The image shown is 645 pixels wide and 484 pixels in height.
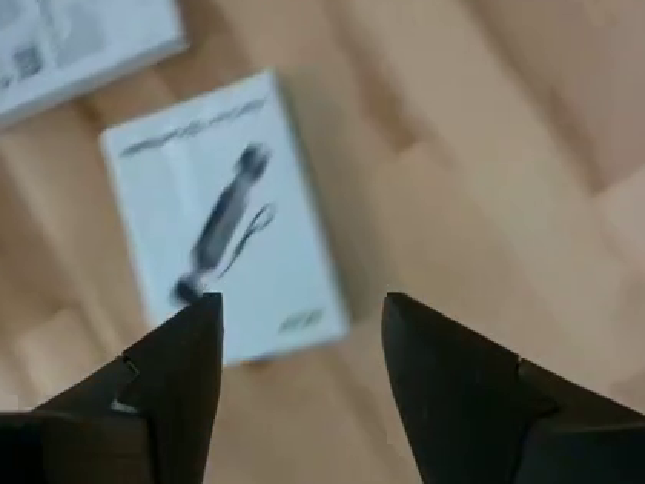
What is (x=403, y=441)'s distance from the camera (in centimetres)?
22.6

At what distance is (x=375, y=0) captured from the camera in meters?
0.22

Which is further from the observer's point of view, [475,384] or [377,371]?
[377,371]

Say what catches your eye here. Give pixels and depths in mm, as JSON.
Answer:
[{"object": "barcode label", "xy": [28, 62], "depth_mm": 221}]

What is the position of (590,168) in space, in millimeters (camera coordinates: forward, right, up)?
(216, 110, 31)

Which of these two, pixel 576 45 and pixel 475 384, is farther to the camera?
pixel 576 45

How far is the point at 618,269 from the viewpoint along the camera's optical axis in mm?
217

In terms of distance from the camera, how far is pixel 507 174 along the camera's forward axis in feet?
0.72

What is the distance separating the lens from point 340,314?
0.21 metres

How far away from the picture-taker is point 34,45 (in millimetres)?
220

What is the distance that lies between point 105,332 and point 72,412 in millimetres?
198

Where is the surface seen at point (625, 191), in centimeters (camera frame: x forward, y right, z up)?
(21.6, 12.3, 2.1)

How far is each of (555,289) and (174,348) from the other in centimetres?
18.6

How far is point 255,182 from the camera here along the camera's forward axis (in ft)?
0.70

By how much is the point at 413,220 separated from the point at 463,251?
0.02 m

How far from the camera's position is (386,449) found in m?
0.23

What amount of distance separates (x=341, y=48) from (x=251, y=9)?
0.153 feet
